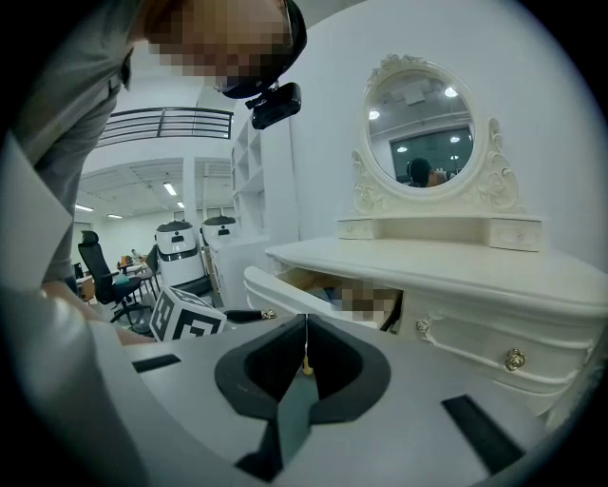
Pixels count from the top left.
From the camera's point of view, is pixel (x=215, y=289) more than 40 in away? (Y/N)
Y.
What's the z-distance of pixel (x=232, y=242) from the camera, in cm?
Somewhere near 98.5 cm.
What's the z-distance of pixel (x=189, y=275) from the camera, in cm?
Estimated at 166.7 cm.
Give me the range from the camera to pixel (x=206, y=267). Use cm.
It's roughly 192.5 cm from the lens.
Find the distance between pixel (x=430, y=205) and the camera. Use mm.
About 415 mm from the camera.
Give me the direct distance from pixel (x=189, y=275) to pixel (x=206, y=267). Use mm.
292 mm
